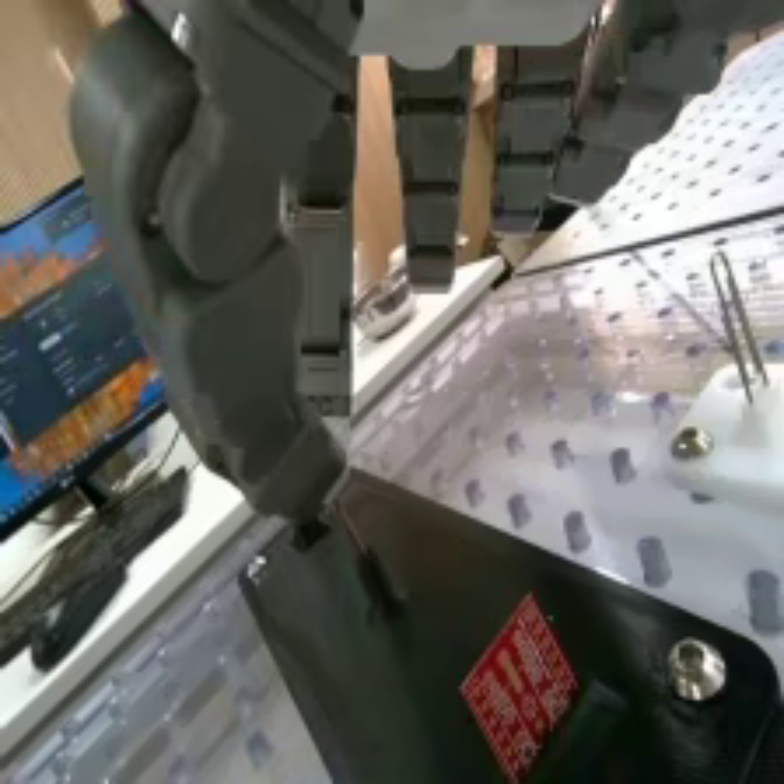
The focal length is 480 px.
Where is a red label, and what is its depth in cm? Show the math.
Pixel: (519, 687)
Opposite edges: (481, 661), (561, 718)
Apparent size = sqrt((561 - 481)^2 + (718 - 661)^2) = 98 px
Real size ≈ 1.9 cm
Distance from the camera = focal length * real size / apparent size = 480 * 1.9 / 98 = 9.3 cm
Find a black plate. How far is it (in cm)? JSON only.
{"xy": [446, 603], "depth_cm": 13.6}
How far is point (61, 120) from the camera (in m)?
2.22
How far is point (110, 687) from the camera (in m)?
0.23
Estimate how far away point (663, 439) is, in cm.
15.0
